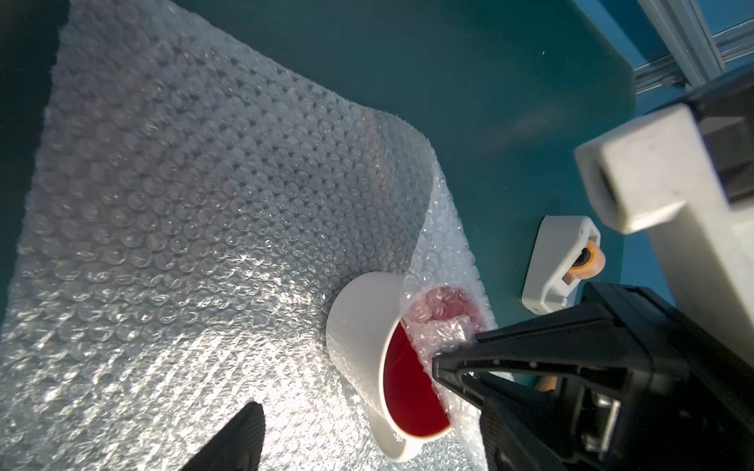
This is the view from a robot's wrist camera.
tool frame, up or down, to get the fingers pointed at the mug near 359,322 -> down
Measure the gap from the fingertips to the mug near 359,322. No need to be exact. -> approx. 6 cm
